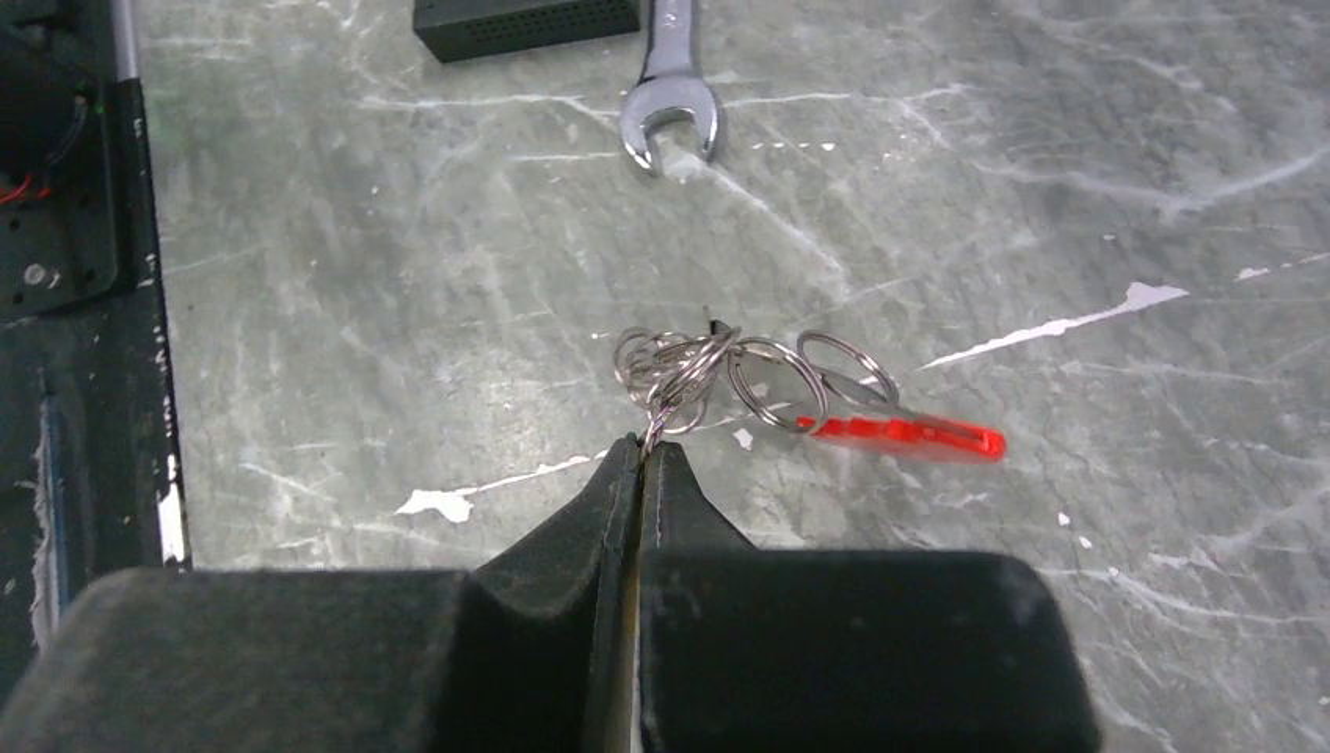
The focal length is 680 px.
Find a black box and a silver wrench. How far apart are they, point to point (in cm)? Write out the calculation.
Black box: at (505, 35), depth: about 30.9 cm
Silver wrench: at (672, 94), depth: about 29.5 cm
Offset across the image: about 8.3 cm
Depth offset = 30.9 - 29.5 = 1.4 cm
Straight-line distance = sqrt(offset across the image^2 + depth offset^2) = sqrt(8.3^2 + 1.4^2) = 8.4 cm
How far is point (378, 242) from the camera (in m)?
0.32
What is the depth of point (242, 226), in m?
0.33
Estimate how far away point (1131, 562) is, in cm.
24.5
